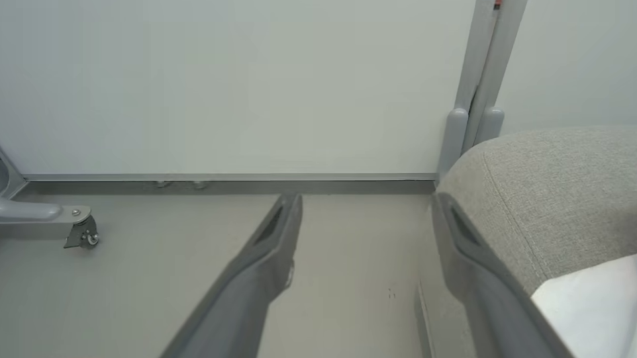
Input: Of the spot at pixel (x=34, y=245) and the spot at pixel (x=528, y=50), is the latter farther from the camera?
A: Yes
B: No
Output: B
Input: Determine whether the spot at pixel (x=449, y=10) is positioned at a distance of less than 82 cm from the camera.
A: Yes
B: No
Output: A
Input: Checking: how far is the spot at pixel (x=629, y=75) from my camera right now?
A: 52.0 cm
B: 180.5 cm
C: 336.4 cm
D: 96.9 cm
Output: A
